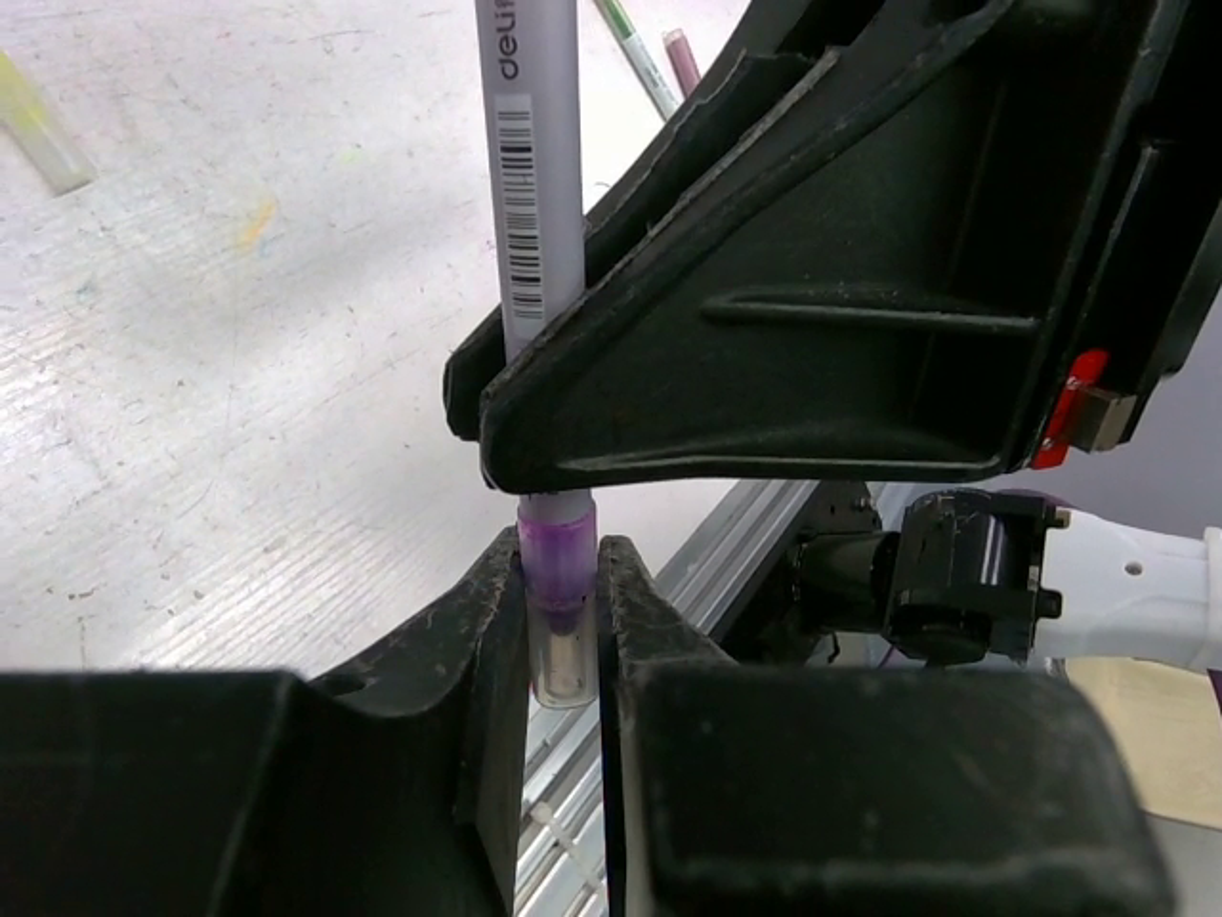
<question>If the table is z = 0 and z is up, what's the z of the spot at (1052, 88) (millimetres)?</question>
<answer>254 mm</answer>
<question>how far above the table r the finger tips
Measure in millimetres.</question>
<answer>165 mm</answer>
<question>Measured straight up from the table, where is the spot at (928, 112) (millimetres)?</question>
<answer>242 mm</answer>
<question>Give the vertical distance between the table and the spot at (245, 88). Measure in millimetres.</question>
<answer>0 mm</answer>
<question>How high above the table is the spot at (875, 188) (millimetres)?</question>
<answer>235 mm</answer>
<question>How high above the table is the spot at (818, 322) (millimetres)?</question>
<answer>227 mm</answer>
